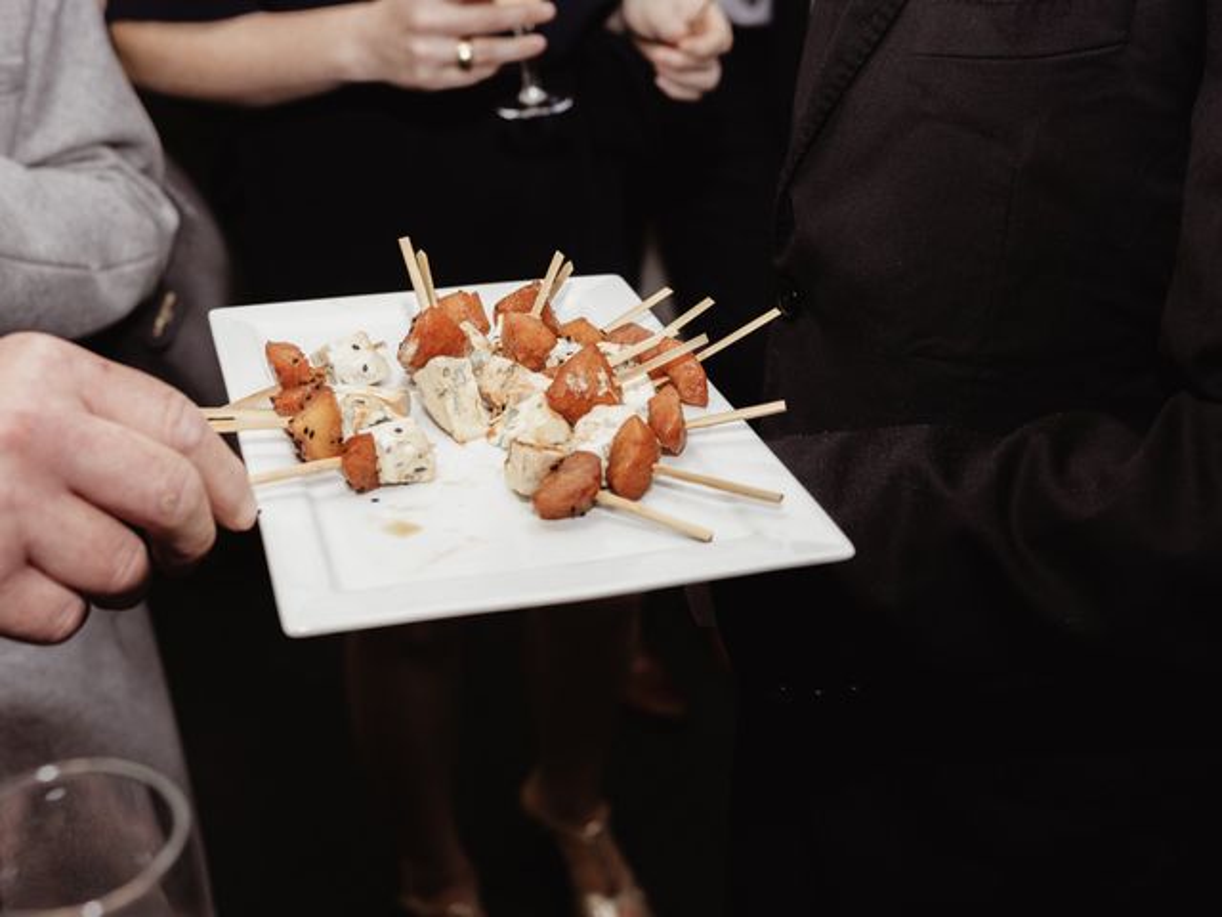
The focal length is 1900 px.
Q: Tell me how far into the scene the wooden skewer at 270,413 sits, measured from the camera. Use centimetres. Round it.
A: Looks like 83 cm.
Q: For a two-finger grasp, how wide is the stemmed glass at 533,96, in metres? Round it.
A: 0.06 m
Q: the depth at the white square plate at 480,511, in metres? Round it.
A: Somewhere near 0.79 m.
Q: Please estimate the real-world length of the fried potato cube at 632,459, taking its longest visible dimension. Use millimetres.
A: 35 mm end to end.
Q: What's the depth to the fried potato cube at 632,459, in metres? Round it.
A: Somewhere near 0.80 m.
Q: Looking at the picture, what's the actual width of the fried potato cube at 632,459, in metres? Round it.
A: I'd put it at 0.02 m.
